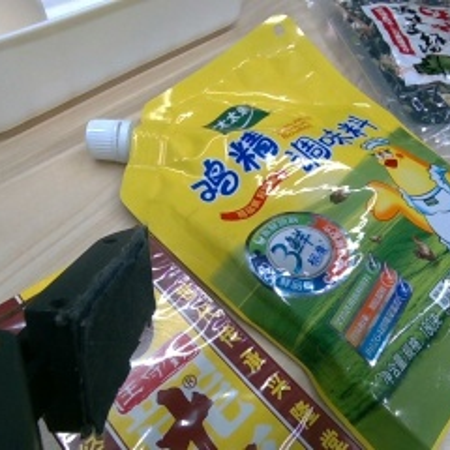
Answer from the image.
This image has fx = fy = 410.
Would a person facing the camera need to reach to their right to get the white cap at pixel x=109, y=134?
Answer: yes
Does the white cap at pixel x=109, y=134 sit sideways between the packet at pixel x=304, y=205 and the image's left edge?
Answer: yes
